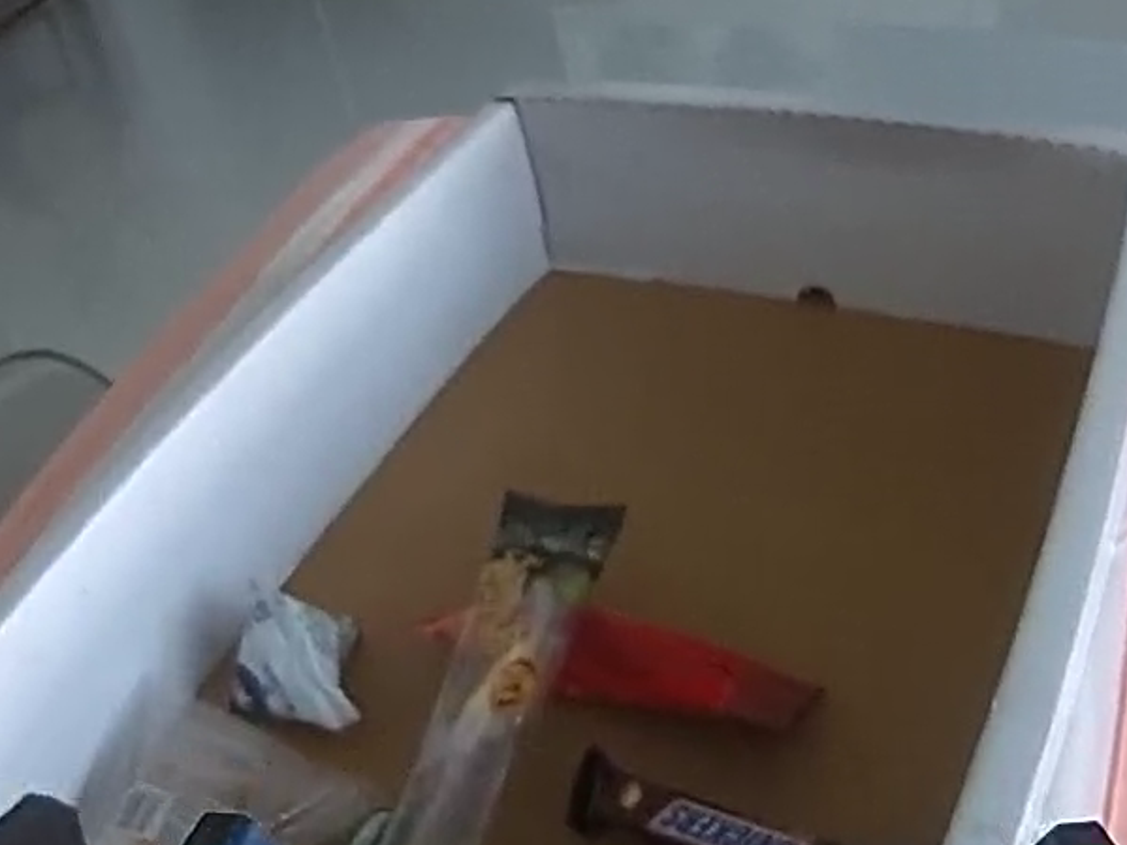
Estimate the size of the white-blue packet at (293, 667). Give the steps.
True size ~ 4.7 cm
Edge pixels: (290, 595), (296, 726)
Apparent size = sqrt((296 - 290)**2 + (726 - 595)**2) = 131 px
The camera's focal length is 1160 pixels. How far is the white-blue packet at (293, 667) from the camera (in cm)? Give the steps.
Distance from the camera = focal length * true size / apparent size = 1160 * 4.7 / 131 = 41.6 cm
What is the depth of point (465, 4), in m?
2.43
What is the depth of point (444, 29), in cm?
235.8
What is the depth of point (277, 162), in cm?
209.3
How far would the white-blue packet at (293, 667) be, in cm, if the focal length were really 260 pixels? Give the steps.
Distance from the camera = focal length * true size / apparent size = 260 * 4.7 / 131 = 9.3 cm
